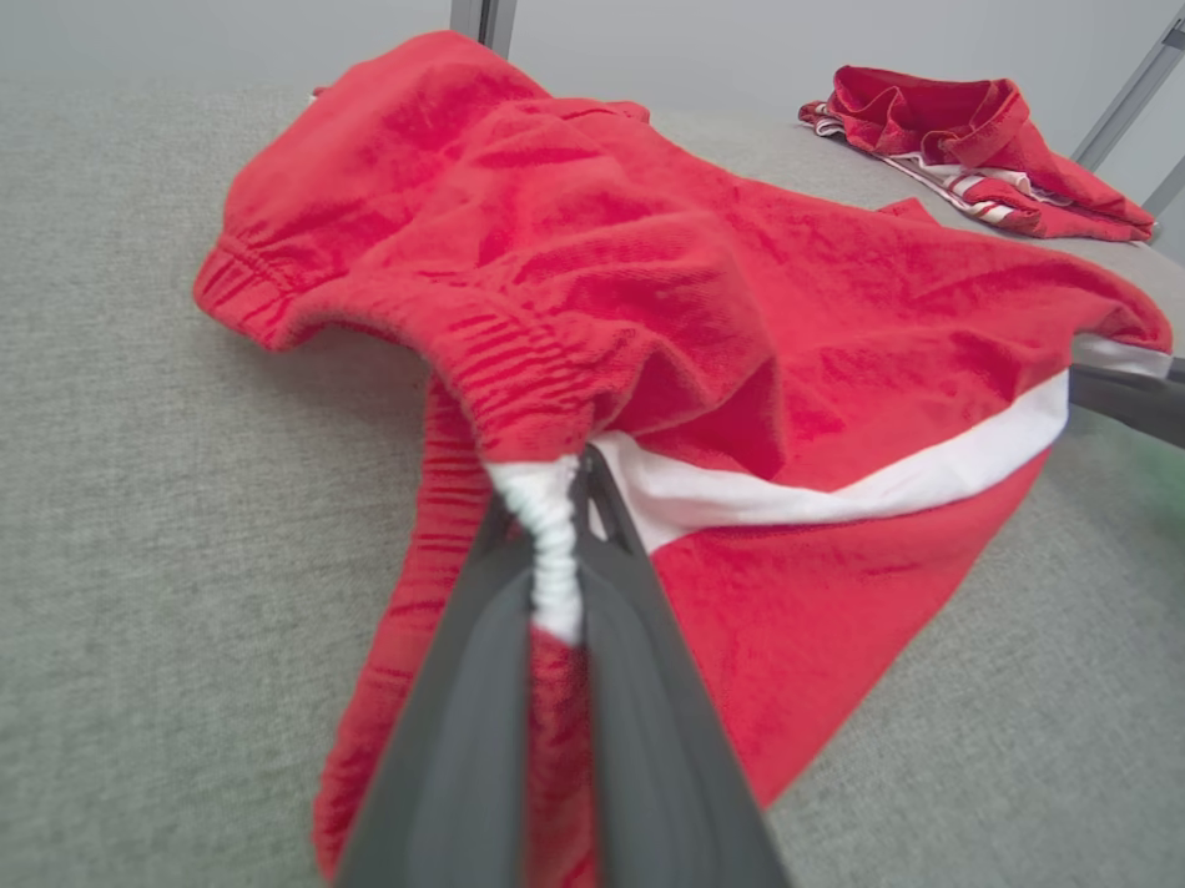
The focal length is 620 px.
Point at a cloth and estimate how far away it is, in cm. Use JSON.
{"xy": [952, 131], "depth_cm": 39.1}
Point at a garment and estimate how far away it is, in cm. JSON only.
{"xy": [802, 349], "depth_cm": 20.7}
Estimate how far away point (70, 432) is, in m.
0.134
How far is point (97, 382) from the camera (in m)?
0.144
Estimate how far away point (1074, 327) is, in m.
0.206
